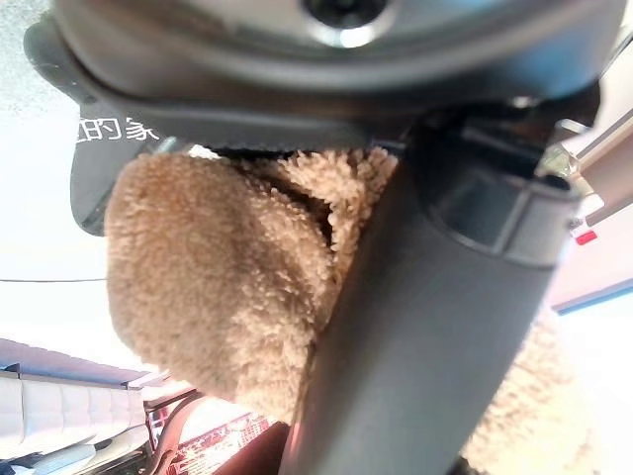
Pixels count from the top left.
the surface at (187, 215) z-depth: 7.0 cm.
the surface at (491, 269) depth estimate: 4.8 cm.
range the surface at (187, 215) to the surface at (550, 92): 7.4 cm.
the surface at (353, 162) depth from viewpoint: 6.5 cm.
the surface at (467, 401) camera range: 5.5 cm.
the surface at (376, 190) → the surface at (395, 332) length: 2.8 cm.
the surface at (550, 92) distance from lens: 4.8 cm.
